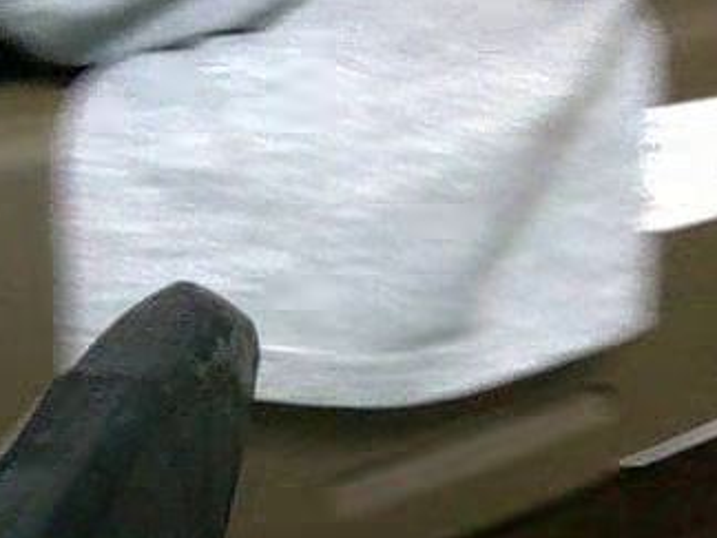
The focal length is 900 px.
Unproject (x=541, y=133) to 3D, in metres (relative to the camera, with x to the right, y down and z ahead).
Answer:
(0.065, -0.048, 0.318)

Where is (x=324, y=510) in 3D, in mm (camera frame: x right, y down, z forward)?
(-14, 100, 370)

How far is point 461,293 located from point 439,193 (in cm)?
3.7

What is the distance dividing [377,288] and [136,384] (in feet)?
0.719

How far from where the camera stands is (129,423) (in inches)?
2.84

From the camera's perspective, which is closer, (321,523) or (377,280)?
(377,280)

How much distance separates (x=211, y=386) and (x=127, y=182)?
0.674 feet

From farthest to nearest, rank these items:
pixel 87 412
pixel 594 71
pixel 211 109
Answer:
pixel 594 71
pixel 211 109
pixel 87 412

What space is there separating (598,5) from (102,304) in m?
0.208

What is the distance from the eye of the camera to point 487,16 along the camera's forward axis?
310mm

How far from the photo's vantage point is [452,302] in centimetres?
31.0

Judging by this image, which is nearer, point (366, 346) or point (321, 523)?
point (366, 346)

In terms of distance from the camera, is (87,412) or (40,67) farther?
(40,67)

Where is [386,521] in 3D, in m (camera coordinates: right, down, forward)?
(0.012, 0.111, 0.390)

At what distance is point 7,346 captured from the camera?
29.9cm

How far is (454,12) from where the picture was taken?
1.023 feet

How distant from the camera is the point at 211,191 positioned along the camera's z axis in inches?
11.05

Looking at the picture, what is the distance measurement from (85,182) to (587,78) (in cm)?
18.0

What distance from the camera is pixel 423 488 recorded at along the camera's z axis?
388 millimetres

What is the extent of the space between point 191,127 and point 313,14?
60 millimetres

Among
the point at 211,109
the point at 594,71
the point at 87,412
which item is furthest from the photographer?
the point at 594,71

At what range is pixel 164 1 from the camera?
0.309m

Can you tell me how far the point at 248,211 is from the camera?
28.0 cm
